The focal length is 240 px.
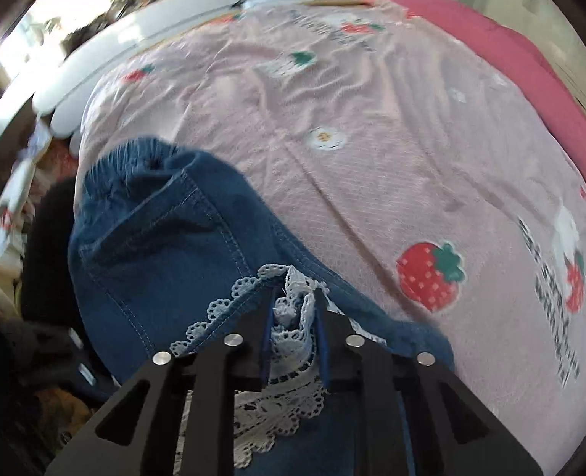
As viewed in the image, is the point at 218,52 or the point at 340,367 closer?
the point at 340,367

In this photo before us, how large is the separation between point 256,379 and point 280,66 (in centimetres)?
31.8

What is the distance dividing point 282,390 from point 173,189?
12.1 cm

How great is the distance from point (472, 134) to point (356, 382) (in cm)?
30.6

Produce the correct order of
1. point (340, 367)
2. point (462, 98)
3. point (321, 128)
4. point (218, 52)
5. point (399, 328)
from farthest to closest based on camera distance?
point (218, 52) > point (462, 98) > point (321, 128) > point (399, 328) > point (340, 367)

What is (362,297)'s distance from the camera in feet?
0.449

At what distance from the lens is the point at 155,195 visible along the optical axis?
4.44 inches

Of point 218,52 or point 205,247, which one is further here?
point 218,52

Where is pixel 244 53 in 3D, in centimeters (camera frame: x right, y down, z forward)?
(-7.2, -27.2, 26.1)

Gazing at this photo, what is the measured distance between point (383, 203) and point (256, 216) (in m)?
0.103

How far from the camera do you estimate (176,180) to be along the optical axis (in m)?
0.119

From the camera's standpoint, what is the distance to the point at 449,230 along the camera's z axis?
0.542ft

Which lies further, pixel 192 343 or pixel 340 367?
pixel 192 343

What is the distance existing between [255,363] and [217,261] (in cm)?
8.0

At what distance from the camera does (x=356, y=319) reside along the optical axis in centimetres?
12.4

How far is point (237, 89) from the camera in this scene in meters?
0.231

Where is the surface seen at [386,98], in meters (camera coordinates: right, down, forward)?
(0.107, -0.160, 0.218)

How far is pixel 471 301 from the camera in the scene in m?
0.142

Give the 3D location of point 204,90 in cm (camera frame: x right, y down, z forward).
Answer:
(-11.0, -18.3, 23.4)

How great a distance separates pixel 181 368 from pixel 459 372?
0.184m

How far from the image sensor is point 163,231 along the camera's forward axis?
0.122 m

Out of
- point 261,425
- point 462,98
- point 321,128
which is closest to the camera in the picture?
point 261,425

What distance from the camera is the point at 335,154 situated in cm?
19.5
